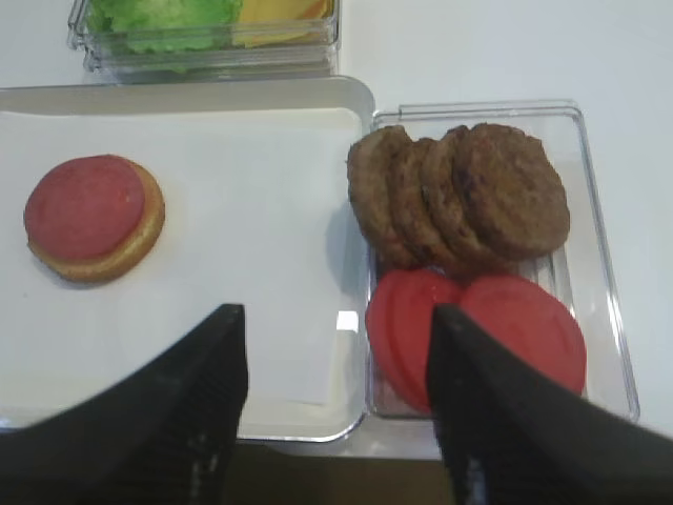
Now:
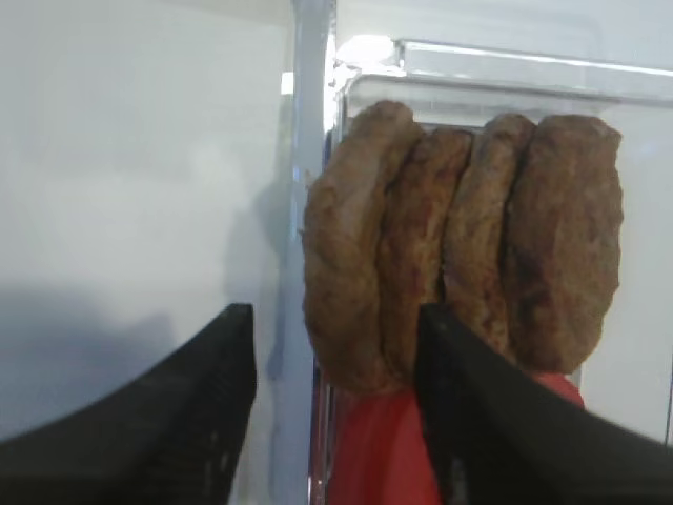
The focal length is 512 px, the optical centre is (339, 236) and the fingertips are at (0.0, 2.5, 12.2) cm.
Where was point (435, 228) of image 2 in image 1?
[413, 163]
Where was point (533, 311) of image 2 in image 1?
[471, 195]
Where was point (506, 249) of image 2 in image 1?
[453, 171]
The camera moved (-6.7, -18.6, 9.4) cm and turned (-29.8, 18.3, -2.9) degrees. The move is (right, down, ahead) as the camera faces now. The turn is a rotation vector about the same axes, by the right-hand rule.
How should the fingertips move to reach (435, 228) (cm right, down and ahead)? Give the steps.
In image 1: (413, 163)
Lens distortion: small
With the camera's turn undone = (413, 163) rotated by (29.8, -18.3, 2.9) degrees = (254, -166)
Shift in y = -166 − 228 = -394 px
Pixels from centre = -166 − 236 = -402 px
Depth = (focal length × move down − pixels from centre × move ahead) ÷ shift = (512 × (-18.6) − (-402) × 9.4) ÷ (-394) = (-9523.2 − (-3778.8)) ÷ (-394) = -5744.4 ÷ (-394) = 14.6 cm
Right of the camera = (x − centre x) × depth ÷ focal length = (435 − 339) × 14.6 ÷ 512 = 2.7 cm
Down from the camera = (y − centre y) × depth ÷ focal length = (228 − 236) × 14.6 ÷ 512 = -0.2 cm
From the fingertips = (right, down, depth) − fingertips = (2.7, -0.2, 14.6) − (0.0, 2.5, 12.2) = (2.7, -2.7, 2.4) cm
Between the fingers? no
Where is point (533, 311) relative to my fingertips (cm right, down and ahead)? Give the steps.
In image 1: (471, 195)
Lens distortion: small
With the camera's turn undone = (471, 195) rotated by (29.8, -18.3, 2.9) degrees = (320, -105)
Shift in y = -105 − 311 = -416 px
Pixels from centre = -105 − 236 = -341 px
Depth = (focal length × move down − pixels from centre × move ahead) ÷ shift = (512 × (-18.6) − (-341) × 9.4) ÷ (-416) = (-9523.2 − (-3205.4)) ÷ (-416) = -6317.8 ÷ (-416) = 15.2 cm
Right of the camera = (x − centre x) × depth ÷ focal length = (533 − 339) × 15.2 ÷ 512 = 5.8 cm
Down from the camera = (y − centre y) × depth ÷ focal length = (311 − 236) × 15.2 ÷ 512 = 2.2 cm
From the fingertips = (right, down, depth) − fingertips = (5.8, 2.2, 15.2) − (0.0, 2.5, 12.2) = (5.8, -0.3, 3.0) cm
Between the fingers? no
